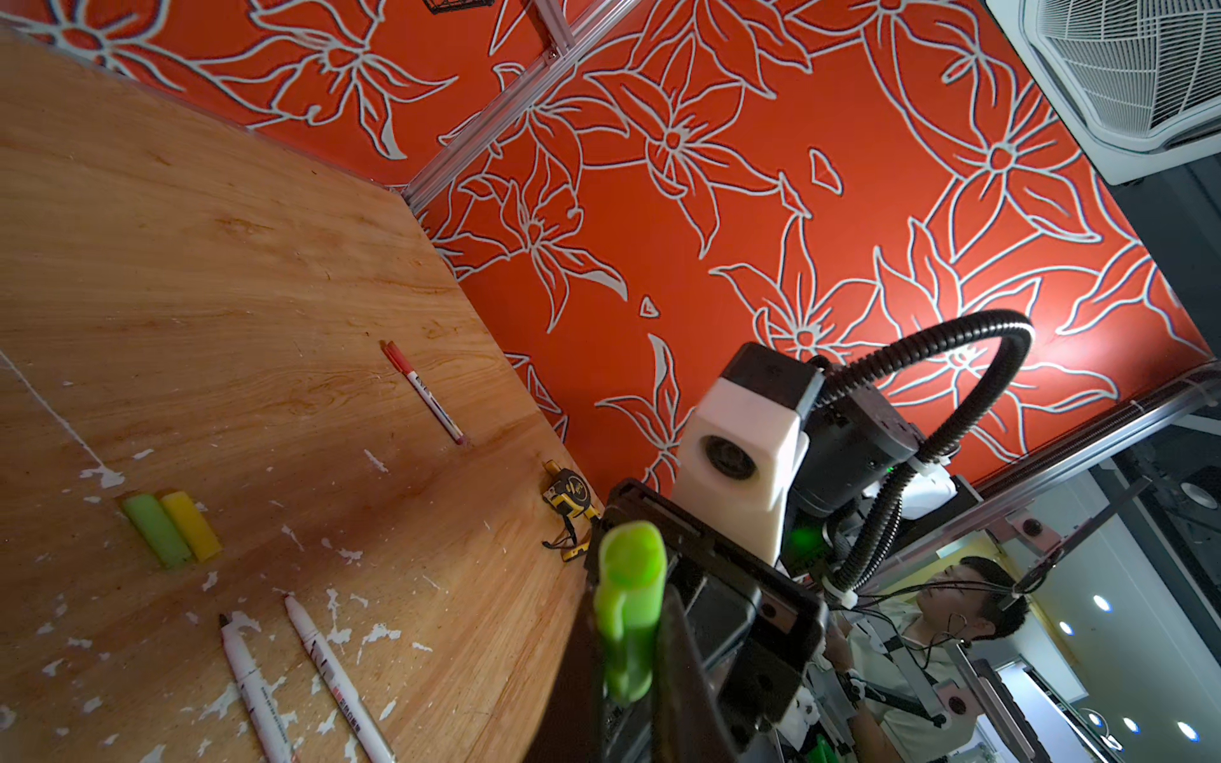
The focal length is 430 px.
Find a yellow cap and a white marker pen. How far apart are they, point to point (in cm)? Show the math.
Yellow cap: pixel (188, 520), depth ~ 25.6 cm
White marker pen: pixel (337, 679), depth ~ 27.3 cm
Difference across the image ~ 12.7 cm
Depth difference = 27.3 - 25.6 = 1.7 cm
Straight-line distance = sqrt(difference across the image**2 + depth difference**2) = sqrt(12.7**2 + 1.7**2) = 12.8 cm
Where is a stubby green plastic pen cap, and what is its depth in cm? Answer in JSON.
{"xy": [629, 549], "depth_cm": 7.4}
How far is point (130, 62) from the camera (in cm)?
42.4
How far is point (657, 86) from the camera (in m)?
0.763
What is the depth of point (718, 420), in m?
0.137
